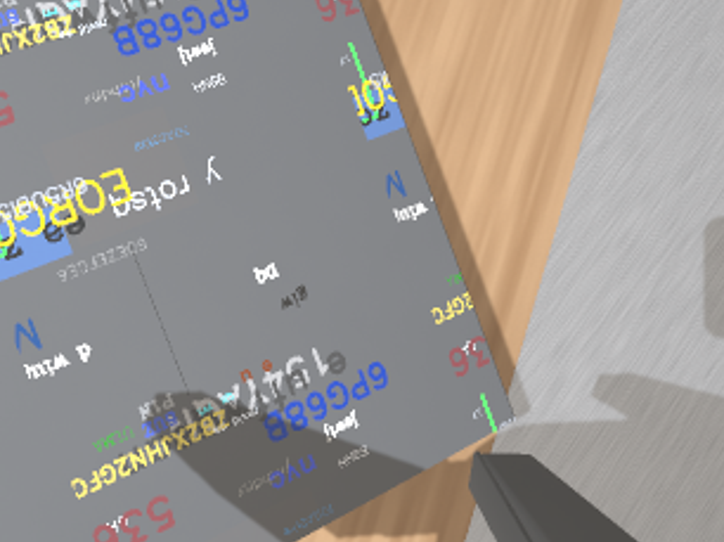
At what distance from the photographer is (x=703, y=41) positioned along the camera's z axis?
237 mm

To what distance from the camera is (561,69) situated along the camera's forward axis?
211mm

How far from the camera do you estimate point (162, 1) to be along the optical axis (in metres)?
0.14

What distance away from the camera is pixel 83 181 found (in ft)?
0.44

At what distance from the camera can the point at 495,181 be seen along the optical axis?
0.20m

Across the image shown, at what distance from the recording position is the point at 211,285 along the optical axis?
5.82 inches

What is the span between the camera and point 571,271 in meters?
0.21

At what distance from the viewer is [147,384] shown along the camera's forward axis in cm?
14.1
